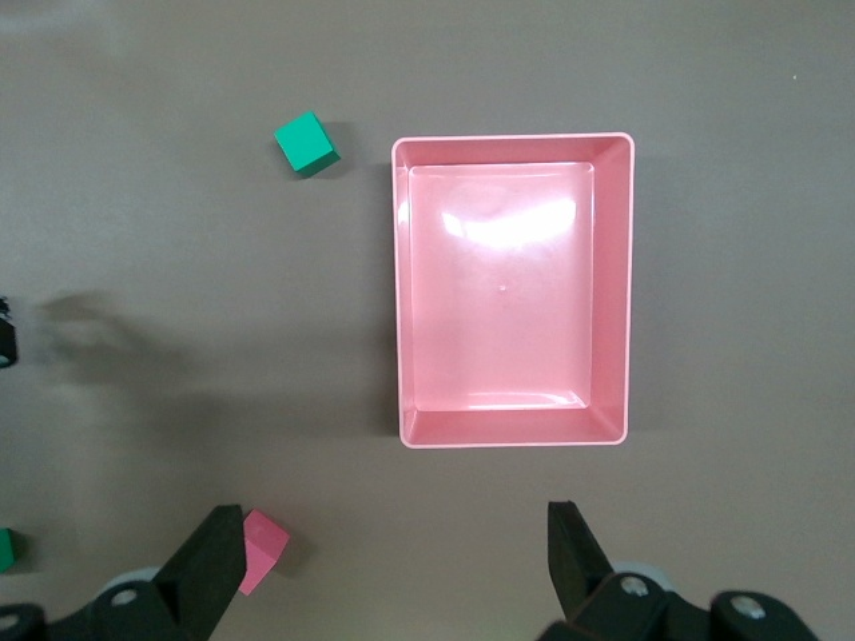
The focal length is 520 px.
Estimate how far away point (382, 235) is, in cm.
62.1
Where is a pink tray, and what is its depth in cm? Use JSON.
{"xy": [515, 223], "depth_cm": 61.4}
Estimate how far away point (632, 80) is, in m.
0.59
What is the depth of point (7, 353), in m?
0.52
